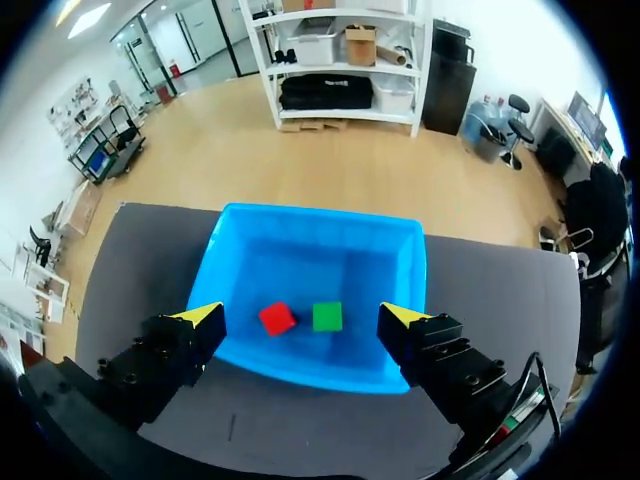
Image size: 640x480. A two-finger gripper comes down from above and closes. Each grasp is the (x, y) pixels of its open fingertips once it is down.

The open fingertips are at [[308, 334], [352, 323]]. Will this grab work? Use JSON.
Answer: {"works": true}

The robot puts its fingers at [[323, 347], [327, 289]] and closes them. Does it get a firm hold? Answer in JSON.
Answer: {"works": true}

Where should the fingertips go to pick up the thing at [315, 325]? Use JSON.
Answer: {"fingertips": [[306, 318], [351, 317]]}

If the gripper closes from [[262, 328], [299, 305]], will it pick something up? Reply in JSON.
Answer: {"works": true}

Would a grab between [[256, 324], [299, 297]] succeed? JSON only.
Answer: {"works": true}

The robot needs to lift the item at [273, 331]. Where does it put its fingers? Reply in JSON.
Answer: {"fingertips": [[263, 330], [302, 309]]}

